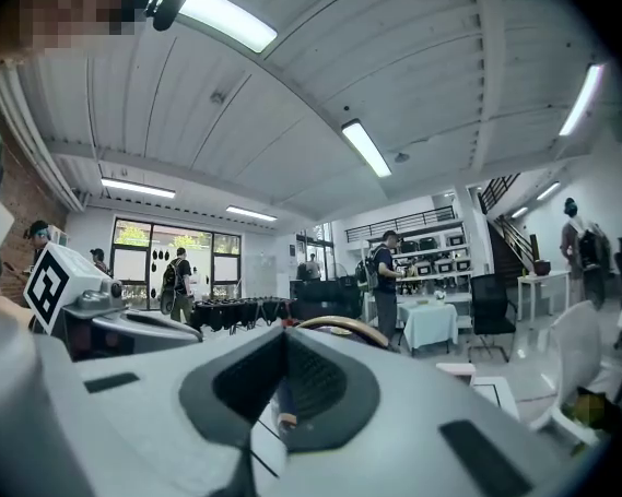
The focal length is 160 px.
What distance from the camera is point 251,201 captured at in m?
3.112

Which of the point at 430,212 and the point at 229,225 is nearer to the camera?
the point at 229,225

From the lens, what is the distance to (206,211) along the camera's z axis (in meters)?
3.422

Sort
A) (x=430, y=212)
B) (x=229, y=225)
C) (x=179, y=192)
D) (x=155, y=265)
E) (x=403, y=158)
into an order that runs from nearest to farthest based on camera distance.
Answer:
(x=403, y=158), (x=179, y=192), (x=155, y=265), (x=229, y=225), (x=430, y=212)

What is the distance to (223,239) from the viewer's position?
14.067 ft

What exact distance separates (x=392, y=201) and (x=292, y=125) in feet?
8.796

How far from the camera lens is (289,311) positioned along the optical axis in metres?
2.231

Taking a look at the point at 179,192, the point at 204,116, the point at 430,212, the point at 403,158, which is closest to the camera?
the point at 204,116

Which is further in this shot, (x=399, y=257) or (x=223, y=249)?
(x=223, y=249)

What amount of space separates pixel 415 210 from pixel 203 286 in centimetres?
889.5

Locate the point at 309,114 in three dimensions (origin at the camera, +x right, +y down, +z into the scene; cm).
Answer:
(2.5, -125.9, 129.9)

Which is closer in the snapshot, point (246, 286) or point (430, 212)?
point (246, 286)

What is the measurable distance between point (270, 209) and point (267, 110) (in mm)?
2378

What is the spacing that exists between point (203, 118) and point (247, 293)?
157.94 inches

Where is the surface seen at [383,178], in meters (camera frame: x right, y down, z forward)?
(1.354, -1.278, 2.845)

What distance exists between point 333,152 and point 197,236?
150.49 inches

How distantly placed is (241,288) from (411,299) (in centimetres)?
417.4

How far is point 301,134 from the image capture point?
1753mm

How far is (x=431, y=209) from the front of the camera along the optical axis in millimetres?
6863

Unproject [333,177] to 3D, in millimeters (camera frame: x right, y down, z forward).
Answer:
(414, -1223, 2731)

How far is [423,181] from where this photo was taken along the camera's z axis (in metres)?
2.971

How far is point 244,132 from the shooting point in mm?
1574

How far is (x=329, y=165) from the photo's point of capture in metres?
2.401
